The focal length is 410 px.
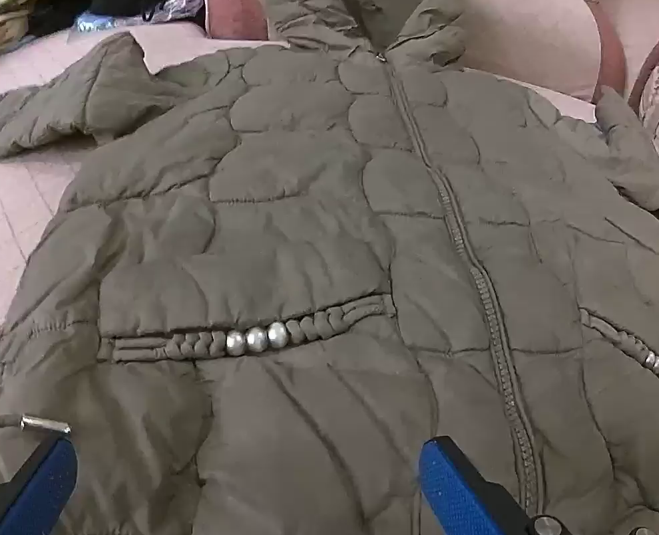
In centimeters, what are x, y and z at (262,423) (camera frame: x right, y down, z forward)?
(-2.5, 6.0, 14.9)

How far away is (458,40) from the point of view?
469 millimetres

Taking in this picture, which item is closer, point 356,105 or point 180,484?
point 180,484

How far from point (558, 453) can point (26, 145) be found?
441mm

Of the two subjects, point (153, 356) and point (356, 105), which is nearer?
point (153, 356)

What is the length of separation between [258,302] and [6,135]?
1.072 feet

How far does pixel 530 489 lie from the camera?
138mm

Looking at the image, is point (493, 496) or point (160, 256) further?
point (160, 256)

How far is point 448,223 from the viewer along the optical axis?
252 mm

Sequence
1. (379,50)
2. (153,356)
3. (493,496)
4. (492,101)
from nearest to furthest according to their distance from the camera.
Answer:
(493,496), (153,356), (492,101), (379,50)

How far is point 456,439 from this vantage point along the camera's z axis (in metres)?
0.149

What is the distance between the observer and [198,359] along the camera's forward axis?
0.557ft

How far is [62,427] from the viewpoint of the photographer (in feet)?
0.378

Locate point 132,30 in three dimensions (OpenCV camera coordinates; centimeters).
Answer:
(-29.8, -41.1, 54.3)

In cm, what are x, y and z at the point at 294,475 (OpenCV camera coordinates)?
(-1.1, 7.5, 13.4)

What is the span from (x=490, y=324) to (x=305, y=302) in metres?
0.096

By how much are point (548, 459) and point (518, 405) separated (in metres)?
0.029

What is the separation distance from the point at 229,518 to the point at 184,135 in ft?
0.823

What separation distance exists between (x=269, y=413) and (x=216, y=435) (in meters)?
0.023

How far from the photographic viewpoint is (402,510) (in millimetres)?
129

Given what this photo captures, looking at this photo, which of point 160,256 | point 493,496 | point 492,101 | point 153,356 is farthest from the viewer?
point 492,101

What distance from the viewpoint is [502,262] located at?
229mm

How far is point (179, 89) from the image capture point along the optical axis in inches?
13.36
